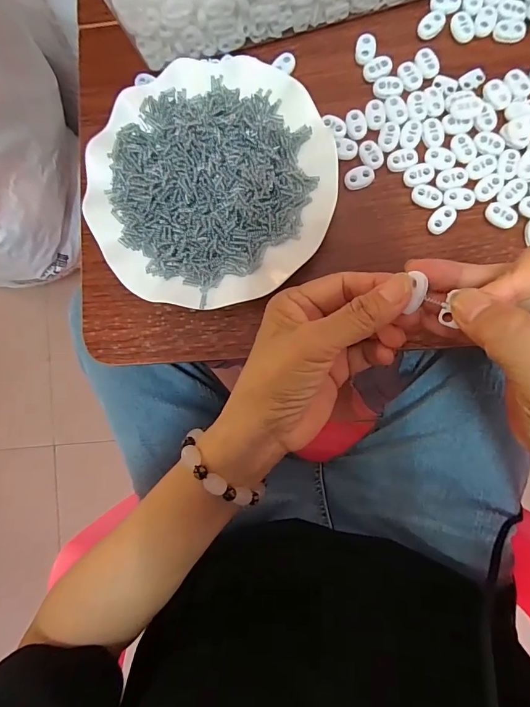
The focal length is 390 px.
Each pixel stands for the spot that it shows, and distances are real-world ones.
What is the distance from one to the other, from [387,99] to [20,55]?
523 millimetres

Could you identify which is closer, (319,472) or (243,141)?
(243,141)

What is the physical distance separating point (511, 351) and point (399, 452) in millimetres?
250

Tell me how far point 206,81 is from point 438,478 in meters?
0.394

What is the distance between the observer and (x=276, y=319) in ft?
0.751

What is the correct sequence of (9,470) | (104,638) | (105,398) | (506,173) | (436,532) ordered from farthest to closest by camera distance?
1. (9,470)
2. (105,398)
3. (436,532)
4. (506,173)
5. (104,638)

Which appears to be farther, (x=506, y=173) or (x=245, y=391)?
(x=506, y=173)

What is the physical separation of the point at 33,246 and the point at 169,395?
1.418ft

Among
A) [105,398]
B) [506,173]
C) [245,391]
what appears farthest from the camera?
[105,398]

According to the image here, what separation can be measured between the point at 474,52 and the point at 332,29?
0.363ft

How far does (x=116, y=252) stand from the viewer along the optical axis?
29.7 cm

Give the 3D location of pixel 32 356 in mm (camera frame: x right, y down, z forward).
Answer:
(-657, 9, 1113)

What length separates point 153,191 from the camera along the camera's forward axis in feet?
0.975

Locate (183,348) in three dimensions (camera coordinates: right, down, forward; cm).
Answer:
(-6.5, -0.4, 31.6)

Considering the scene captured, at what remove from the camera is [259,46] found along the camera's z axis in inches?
12.53

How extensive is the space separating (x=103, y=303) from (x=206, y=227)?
0.103m

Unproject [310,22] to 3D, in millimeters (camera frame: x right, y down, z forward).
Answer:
(35, -257, 310)

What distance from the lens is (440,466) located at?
0.372 meters

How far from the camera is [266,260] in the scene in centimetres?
29.3

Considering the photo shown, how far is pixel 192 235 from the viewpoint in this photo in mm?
296

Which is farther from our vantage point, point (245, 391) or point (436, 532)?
point (436, 532)

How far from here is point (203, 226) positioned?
297mm

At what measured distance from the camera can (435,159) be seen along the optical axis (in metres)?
0.297
